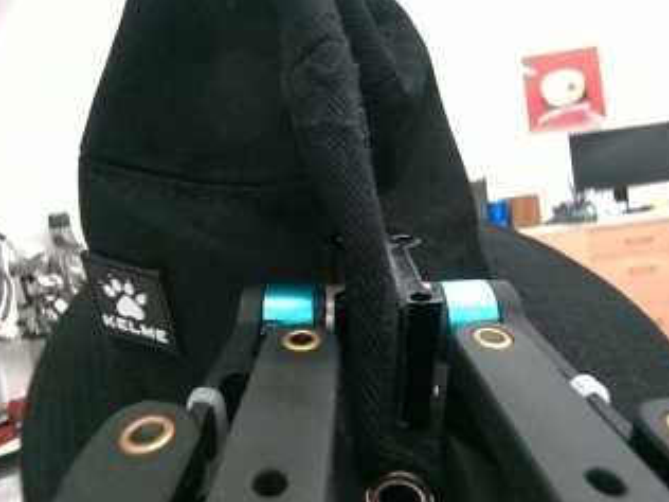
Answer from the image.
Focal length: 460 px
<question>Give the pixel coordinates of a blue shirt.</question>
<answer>not in the image</answer>
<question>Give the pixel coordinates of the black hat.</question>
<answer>column 221, row 174</answer>
